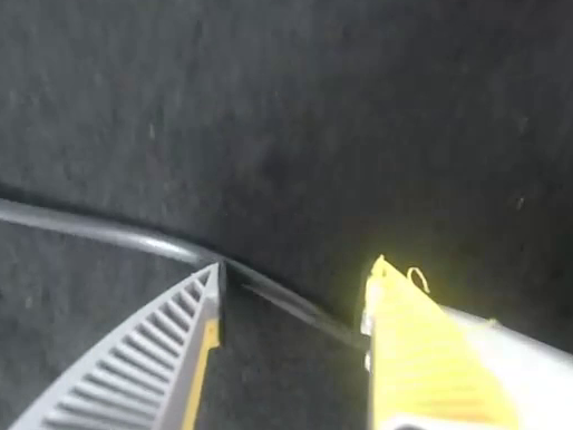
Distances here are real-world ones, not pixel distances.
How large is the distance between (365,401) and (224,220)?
60mm

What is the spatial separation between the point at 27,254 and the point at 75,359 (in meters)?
0.028

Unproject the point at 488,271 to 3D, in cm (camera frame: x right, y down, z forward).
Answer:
(5.0, 1.4, 12.8)

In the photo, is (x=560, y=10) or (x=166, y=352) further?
(x=560, y=10)

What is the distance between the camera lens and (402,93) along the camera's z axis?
0.118 metres

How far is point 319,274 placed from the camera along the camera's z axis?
0.410 feet

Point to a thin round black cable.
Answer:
[100, 233]

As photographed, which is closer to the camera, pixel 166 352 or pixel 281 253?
pixel 166 352

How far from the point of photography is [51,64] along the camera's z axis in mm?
110

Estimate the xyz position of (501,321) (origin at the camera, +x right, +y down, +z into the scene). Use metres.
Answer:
(0.054, 0.027, 0.129)

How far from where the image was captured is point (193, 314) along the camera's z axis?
0.106 metres

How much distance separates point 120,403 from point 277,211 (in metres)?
0.055

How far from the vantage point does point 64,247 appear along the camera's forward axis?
118 mm

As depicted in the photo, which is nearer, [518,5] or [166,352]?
[166,352]

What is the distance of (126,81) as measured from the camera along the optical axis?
0.369 feet

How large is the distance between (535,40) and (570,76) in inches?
0.47

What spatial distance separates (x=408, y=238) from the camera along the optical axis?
0.410 feet

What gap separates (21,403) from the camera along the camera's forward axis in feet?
0.411
